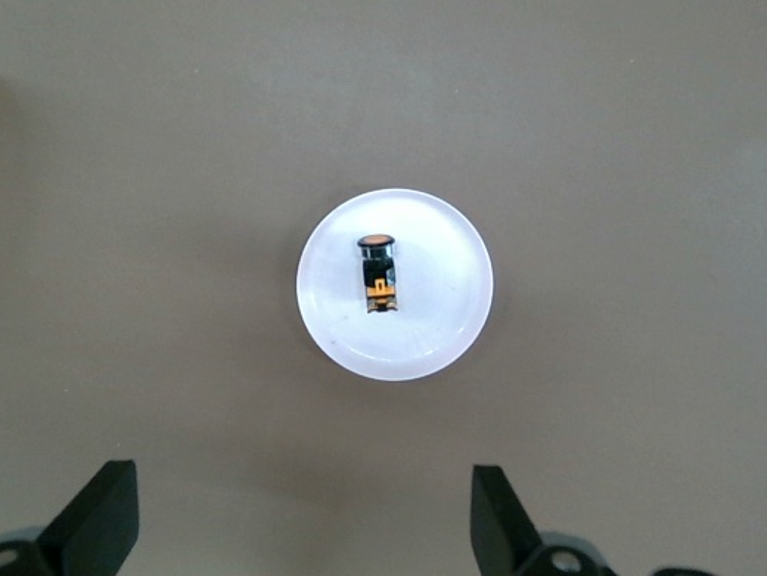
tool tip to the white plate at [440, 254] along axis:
0.389m
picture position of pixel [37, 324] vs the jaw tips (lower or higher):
higher
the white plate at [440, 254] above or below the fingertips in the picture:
above
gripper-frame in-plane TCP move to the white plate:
0.103m to the right, 0.031m up
